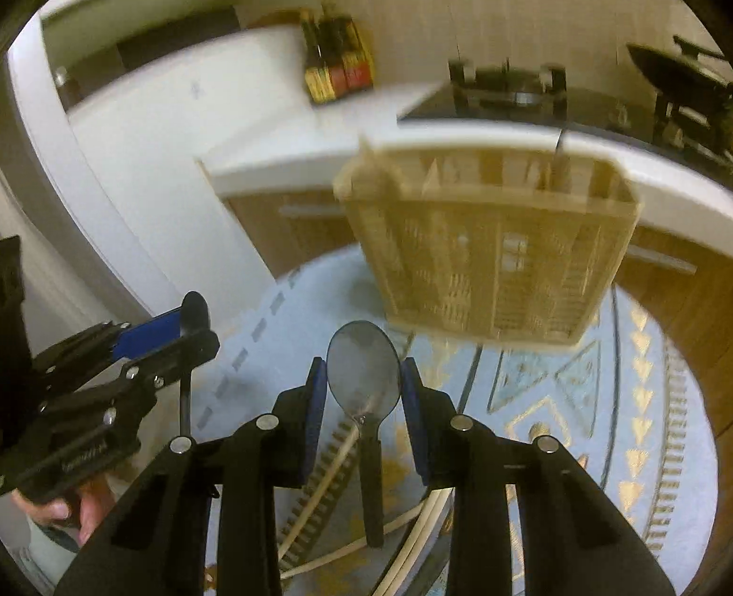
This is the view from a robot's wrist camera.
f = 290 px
Distance from camera to the beige slatted utensil caddy at (489,255): does it exceed 8cm?
Answer: Yes.
i need the depth for the pale blue cloth at (579,416)
Measure in centimeters.
Answer: Around 16.4cm.
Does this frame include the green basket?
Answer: No.
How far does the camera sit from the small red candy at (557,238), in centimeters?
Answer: Not in frame.
how far between the black spoon at (196,309) and the point at (417,264)
Measure in centimeters.
Answer: Around 14.2cm.
